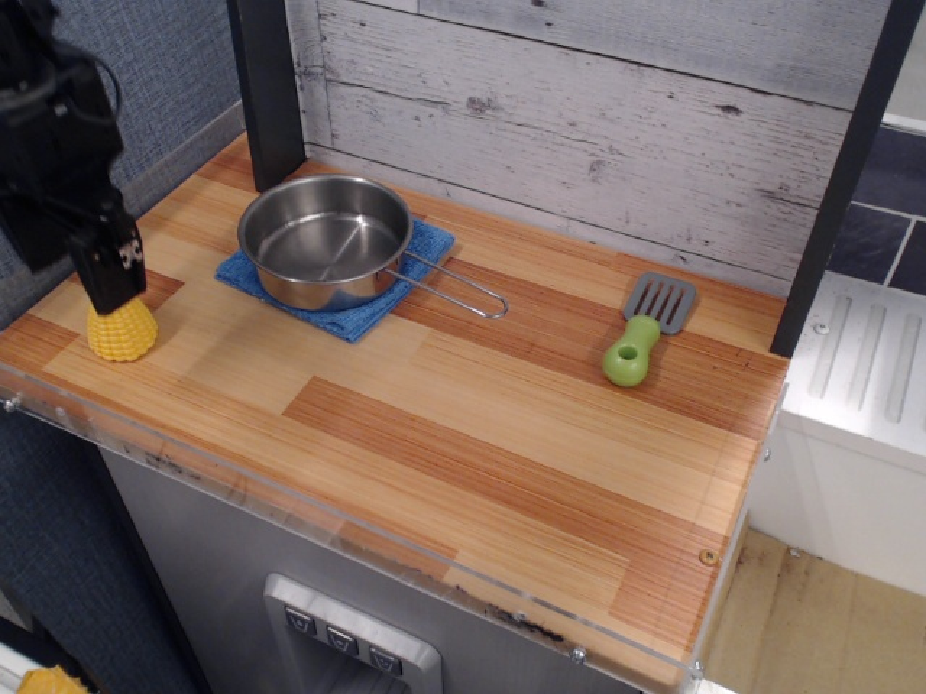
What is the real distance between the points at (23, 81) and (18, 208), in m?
0.086
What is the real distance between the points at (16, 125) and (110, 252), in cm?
6.2
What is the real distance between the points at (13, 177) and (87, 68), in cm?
5.8
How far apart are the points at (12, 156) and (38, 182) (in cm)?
1.4
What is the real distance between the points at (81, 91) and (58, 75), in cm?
1.3
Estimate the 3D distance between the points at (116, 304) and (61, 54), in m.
0.113
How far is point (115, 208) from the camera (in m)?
0.367
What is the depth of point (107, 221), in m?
0.372
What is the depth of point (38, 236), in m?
0.430
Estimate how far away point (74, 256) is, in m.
0.387
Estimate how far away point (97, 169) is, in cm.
38.6
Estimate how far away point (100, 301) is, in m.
0.405
